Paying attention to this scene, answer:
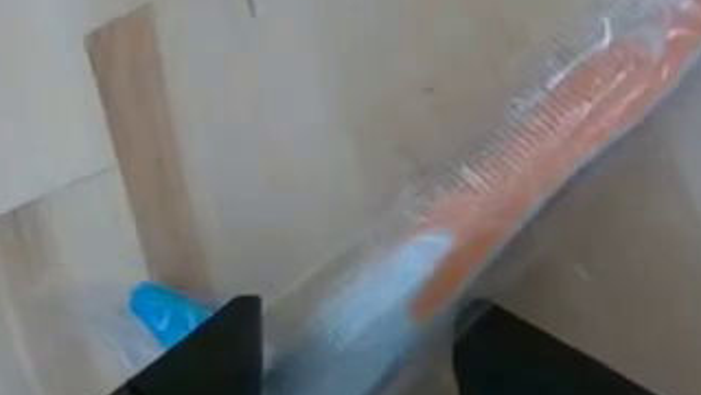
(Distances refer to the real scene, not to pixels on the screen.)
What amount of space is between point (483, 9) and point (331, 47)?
0.97 inches

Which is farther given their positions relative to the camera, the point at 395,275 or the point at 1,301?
the point at 1,301

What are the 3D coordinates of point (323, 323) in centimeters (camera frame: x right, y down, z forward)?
(-0.5, 2.0, 11.5)

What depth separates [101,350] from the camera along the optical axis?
129mm

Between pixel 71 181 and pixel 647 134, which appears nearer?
pixel 647 134

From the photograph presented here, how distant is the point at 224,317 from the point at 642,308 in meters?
0.06

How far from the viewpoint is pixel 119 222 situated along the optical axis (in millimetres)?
129

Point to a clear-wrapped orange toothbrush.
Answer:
(579,95)

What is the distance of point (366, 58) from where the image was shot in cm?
11.7

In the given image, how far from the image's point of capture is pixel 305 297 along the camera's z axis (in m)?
0.12

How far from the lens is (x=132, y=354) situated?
0.13m

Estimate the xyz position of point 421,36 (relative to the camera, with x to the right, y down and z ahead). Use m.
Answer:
(0.011, -0.026, 0.114)

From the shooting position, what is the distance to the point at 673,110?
104 millimetres

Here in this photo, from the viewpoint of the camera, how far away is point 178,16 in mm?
126

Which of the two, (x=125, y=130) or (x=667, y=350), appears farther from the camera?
(x=125, y=130)

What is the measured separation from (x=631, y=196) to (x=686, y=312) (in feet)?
0.06

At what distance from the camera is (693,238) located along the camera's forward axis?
0.10m
